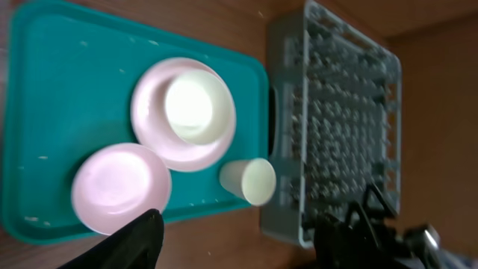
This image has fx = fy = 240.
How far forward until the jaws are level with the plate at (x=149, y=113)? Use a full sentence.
Only counting the approach direction, the plate at (x=149, y=113) is forward of the fingertip plane by 28 centimetres.
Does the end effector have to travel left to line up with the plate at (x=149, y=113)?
yep
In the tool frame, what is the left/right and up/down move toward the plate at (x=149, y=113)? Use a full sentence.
Aligning the claw with the plate at (x=149, y=113) in the gripper's own frame takes 14 centimetres to the left and 6 centimetres down.
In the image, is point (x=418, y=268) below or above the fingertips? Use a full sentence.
Point (x=418, y=268) appears below the fingertips in the image.
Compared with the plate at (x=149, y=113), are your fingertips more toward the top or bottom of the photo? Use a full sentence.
The fingertips are closer to the bottom edge than the plate at (x=149, y=113).
